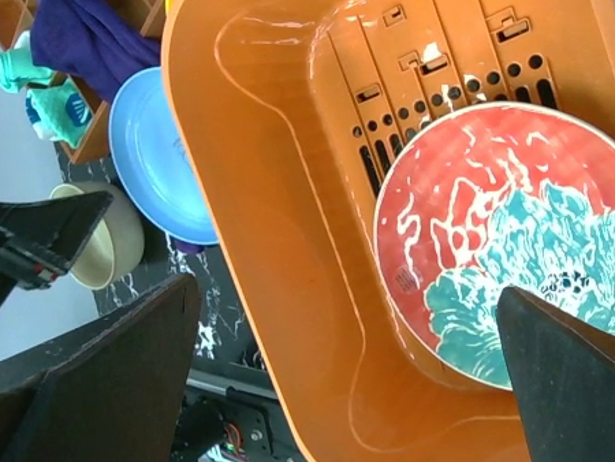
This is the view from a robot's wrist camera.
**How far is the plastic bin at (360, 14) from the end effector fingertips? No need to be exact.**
My estimate: 34 cm.

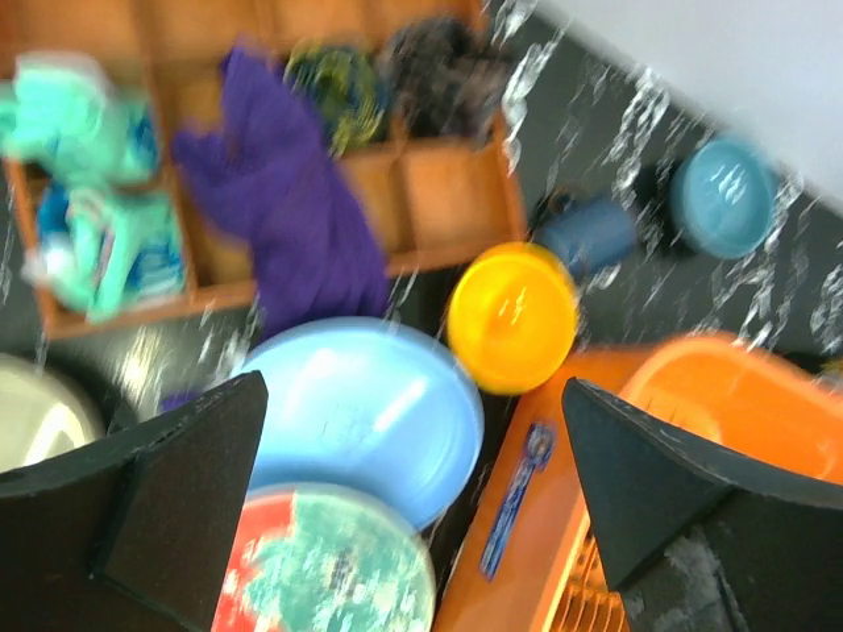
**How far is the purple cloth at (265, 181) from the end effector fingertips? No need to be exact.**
My estimate: 21 cm.

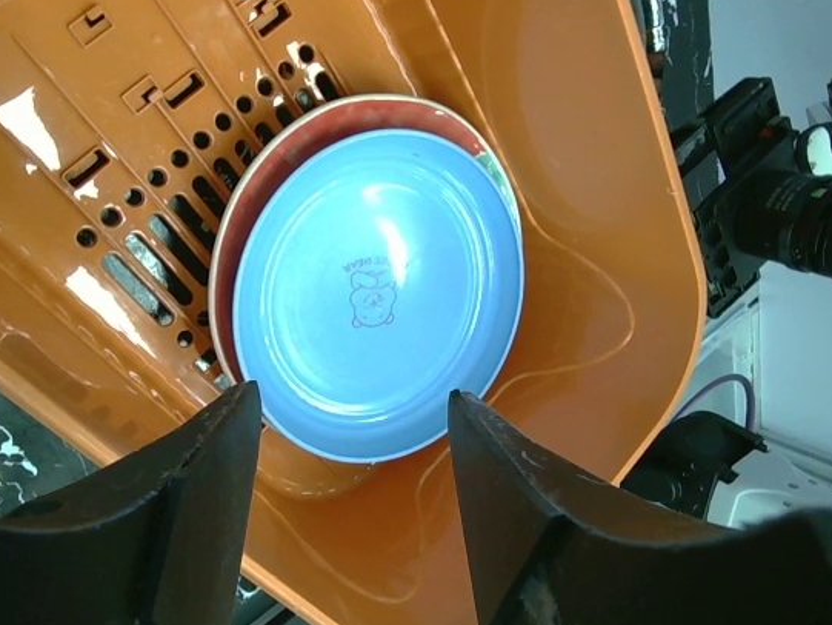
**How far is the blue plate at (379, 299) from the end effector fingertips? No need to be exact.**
My estimate: 23 cm.

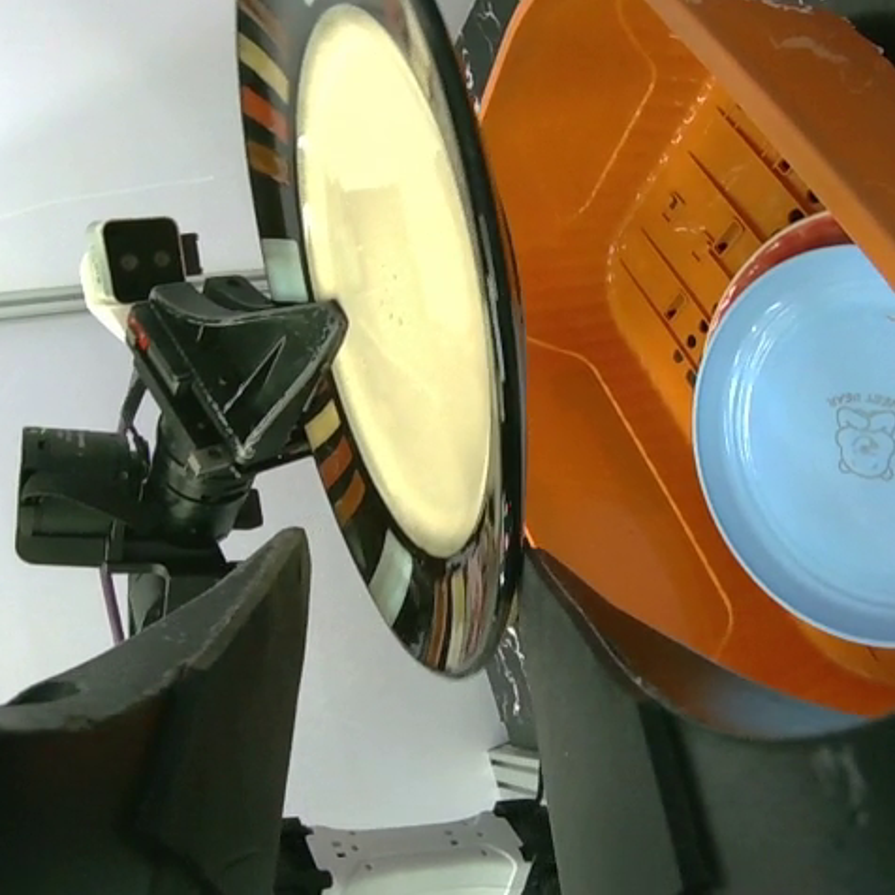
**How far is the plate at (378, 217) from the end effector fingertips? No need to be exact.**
My estimate: 12 cm.

